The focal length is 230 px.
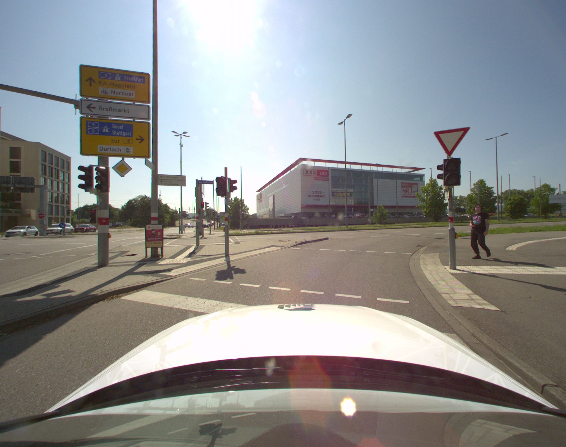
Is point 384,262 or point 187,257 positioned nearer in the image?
point 384,262

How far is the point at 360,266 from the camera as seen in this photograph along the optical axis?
6915mm

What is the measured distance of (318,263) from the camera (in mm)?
7411

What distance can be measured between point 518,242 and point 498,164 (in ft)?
98.8

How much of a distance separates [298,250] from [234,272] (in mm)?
4262

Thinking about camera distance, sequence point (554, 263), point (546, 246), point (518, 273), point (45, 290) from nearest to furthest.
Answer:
point (45, 290)
point (518, 273)
point (554, 263)
point (546, 246)

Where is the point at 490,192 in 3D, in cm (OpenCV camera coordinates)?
(5142, -758, 5393)

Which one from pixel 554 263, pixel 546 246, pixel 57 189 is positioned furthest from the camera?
pixel 57 189

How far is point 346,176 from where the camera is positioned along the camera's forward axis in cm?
2463

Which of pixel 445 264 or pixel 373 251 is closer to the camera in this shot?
pixel 445 264

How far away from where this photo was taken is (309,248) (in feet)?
35.6

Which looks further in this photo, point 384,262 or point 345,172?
point 345,172

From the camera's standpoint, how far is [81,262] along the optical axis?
8402 millimetres

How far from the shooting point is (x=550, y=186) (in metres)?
60.3

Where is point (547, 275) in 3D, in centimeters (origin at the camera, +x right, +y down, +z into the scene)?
(592, 115, 484)

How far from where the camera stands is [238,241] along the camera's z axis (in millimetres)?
14182

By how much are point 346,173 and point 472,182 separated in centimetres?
6000

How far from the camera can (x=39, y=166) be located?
62041mm

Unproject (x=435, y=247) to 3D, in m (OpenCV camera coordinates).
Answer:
(6.75, 1.06, 9.78)

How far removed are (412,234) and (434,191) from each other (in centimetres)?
4139

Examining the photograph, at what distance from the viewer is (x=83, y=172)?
7.35m

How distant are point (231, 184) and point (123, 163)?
3620 millimetres

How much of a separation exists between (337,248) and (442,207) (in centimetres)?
5075
